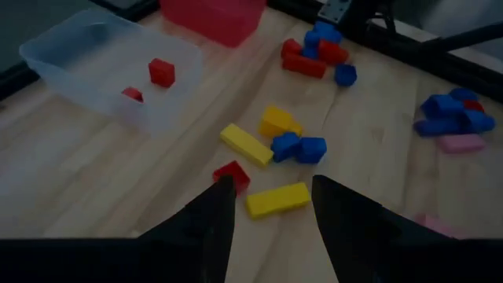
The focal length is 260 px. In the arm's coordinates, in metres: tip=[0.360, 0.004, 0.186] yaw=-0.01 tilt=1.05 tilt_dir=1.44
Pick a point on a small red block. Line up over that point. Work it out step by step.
Small red block: pixel (310, 67)
Where the gripper would land: (226, 280)
Gap right in the picture ≈ 0.119 m
Gap up in the picture ≈ 0.333 m
Picture right, in the arm's axes = (cos(yaw), sin(yaw)) = (cos(-0.01), sin(-0.01)) = (1.000, -0.010)
Picture up, in the arm's axes = (-sin(yaw), cos(yaw)) = (0.010, 1.000)
Move = gap right × picture right + gap up × picture up = 0.119 × (1.000, -0.010) + 0.333 × (0.010, 1.000) = (0.122, 0.332) m
New position = tip + move = (0.360, 0.004) + (0.122, 0.332) = (0.482, 0.336) m
Distance to move = √(0.122² + 0.332²) = 0.354 m
Lined up before moving (within 0.02 m)? 0.354 ≥ 0.02, so no
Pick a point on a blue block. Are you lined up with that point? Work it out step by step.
Blue block: pixel (346, 75)
Where the gripper would land: (226, 280)
Gap right in the picture ≈ 0.183 m
Gap up in the picture ≈ 0.319 m
Picture right, in the arm's axes = (cos(yaw), sin(yaw)) = (cos(-0.01), sin(-0.01)) = (1.000, -0.010)
Picture up, in the arm's axes = (-sin(yaw), cos(yaw)) = (0.010, 1.000)
Move = gap right × picture right + gap up × picture up = 0.183 × (1.000, -0.010) + 0.319 × (0.010, 1.000) = (0.186, 0.317) m
New position = tip + move = (0.360, 0.004) + (0.186, 0.317) = (0.546, 0.321) m
Distance to move = √(0.186² + 0.317²) = 0.368 m
Lined up (within 0.02 m)? 0.368 ≥ 0.02, so no
